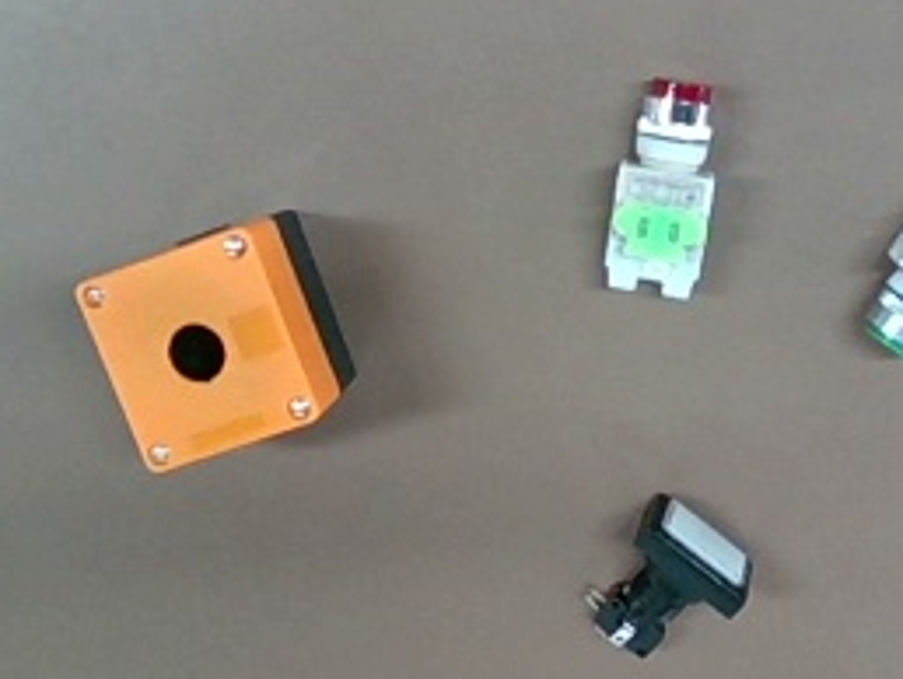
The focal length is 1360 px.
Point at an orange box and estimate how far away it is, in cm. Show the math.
Pixel: (218, 341)
Edges: (115, 383), (328, 303)
Size in the image = sqrt((328 - 115)**2 + (383 - 303)**2) = 228 px
Actual size ~ 8.5 cm
Distance from the camera = focal length * actual size / size in the image = 1360 * 8.5 / 228 = 50.7 cm
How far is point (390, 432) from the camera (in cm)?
56.5
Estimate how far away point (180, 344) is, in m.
0.503
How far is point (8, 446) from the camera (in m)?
0.576
